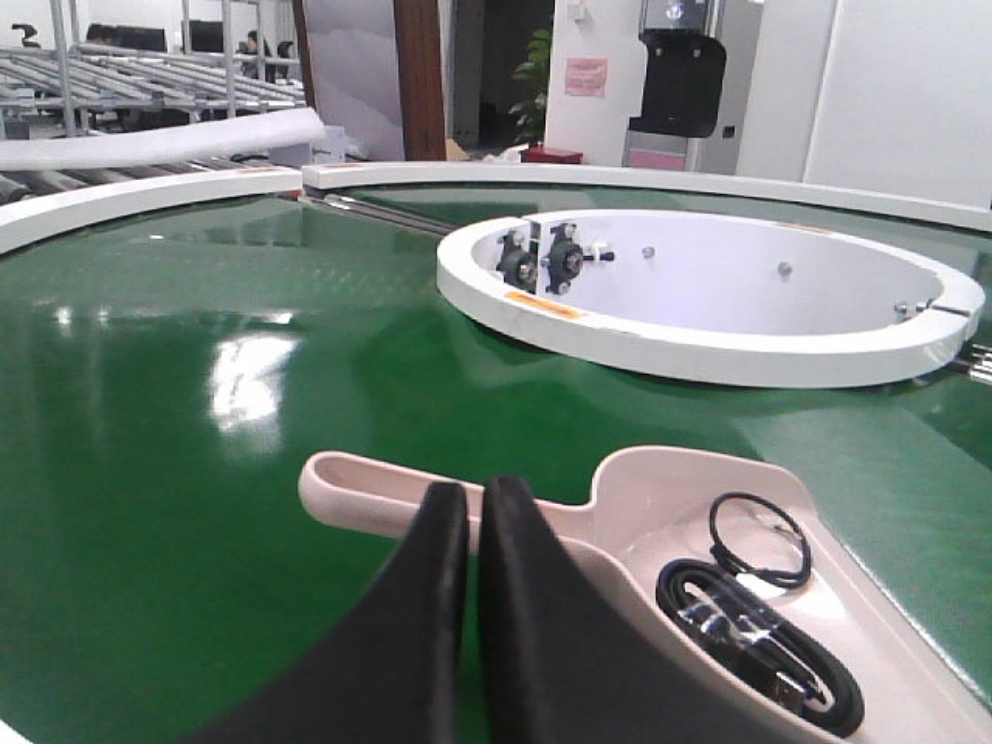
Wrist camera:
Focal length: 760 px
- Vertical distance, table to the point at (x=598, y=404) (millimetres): 0
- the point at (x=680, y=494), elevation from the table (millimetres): 24
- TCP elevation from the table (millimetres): 175
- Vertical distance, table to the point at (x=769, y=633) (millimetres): 26
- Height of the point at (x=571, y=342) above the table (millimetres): 19
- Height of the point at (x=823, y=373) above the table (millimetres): 18
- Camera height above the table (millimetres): 245
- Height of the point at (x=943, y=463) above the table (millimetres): 0
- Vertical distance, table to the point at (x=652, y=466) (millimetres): 43
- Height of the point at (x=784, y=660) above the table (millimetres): 24
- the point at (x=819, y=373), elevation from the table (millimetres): 18
